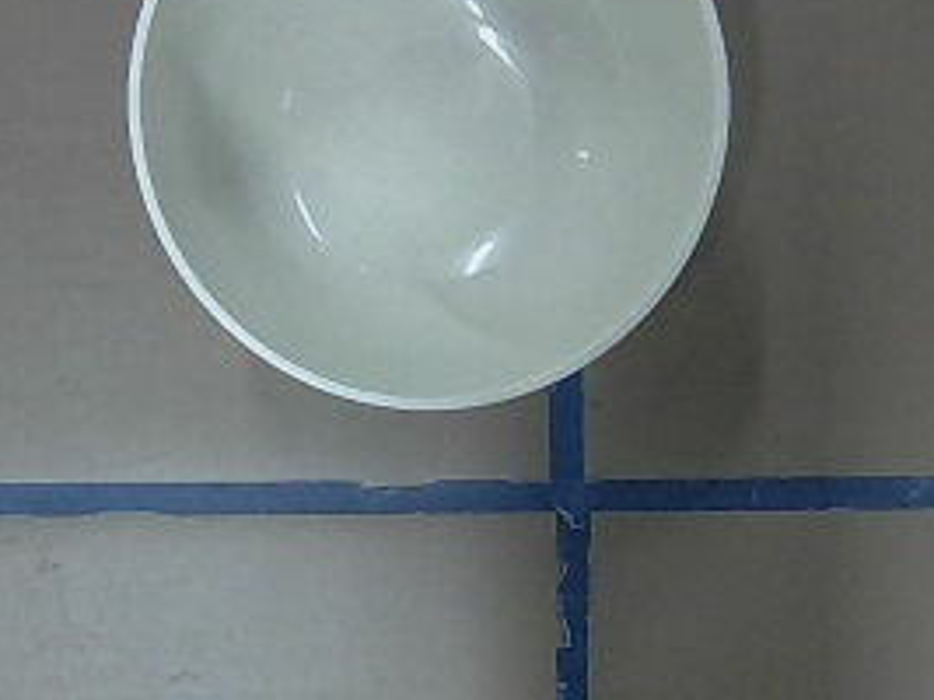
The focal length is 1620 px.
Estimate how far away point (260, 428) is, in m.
0.489
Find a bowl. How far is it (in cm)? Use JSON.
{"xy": [432, 103], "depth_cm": 47.6}
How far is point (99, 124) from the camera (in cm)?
47.7
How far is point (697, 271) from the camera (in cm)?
48.4
